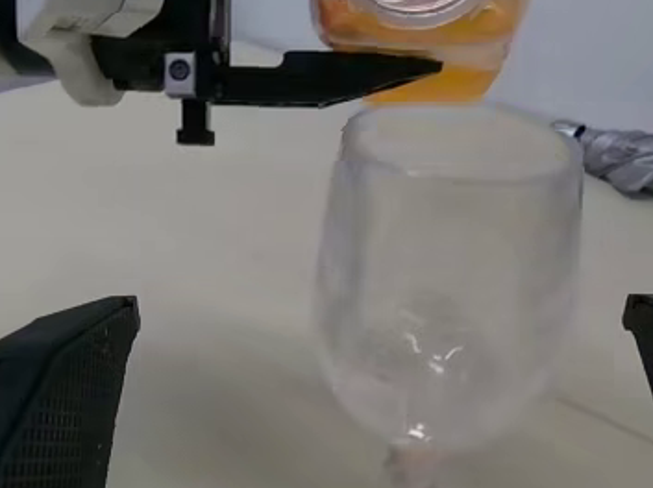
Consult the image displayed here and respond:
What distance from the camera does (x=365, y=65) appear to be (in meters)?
0.226

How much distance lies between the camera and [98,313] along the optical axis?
0.092 metres

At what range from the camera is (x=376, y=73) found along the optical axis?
8.89 inches

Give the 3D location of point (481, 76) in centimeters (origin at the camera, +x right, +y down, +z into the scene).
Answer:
(4.9, -5.3, 23.1)

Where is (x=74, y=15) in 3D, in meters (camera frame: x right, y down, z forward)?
(-0.065, -0.060, 0.189)

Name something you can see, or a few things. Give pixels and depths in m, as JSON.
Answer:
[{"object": "orange drink", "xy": [483, 24], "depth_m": 0.210}]

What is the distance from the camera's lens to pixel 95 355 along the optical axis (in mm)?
86

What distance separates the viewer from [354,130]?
0.623ft

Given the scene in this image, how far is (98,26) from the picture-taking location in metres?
0.199

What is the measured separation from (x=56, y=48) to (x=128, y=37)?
22mm

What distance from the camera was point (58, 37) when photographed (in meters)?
0.205

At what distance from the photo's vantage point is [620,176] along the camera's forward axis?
597mm
